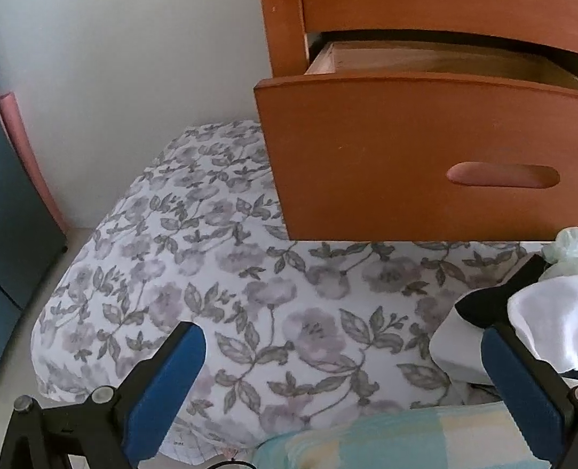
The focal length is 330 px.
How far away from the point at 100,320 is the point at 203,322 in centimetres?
18.5

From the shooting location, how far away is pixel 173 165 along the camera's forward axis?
0.73 m

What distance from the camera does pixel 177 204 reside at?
1.983 feet

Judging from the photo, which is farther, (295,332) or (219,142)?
(219,142)

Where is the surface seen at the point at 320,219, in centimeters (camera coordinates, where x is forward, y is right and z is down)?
(28.0, 2.7, -1.3)

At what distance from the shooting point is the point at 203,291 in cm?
43.9

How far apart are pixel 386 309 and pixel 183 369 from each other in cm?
31.1

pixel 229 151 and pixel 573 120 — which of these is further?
pixel 229 151

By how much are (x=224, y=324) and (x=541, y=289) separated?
13.63 inches

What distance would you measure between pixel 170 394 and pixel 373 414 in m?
0.26

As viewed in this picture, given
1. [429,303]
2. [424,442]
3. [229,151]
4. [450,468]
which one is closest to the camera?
[450,468]

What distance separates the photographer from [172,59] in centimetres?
77.9

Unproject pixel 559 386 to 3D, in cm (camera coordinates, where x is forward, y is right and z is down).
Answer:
(5.6, 6.8, 4.1)

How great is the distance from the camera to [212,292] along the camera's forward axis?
434mm

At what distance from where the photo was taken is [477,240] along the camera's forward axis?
256 millimetres

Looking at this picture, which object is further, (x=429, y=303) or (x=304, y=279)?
(x=304, y=279)

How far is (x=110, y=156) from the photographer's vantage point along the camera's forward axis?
1.08 meters

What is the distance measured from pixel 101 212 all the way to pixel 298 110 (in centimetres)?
140.5

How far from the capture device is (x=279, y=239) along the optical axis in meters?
0.48

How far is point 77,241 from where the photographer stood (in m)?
1.38

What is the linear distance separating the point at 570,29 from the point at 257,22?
664mm

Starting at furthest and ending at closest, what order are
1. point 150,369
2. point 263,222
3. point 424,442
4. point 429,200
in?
point 263,222 > point 429,200 > point 424,442 > point 150,369

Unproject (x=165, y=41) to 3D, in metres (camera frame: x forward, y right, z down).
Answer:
(0.745, -0.362, -0.521)
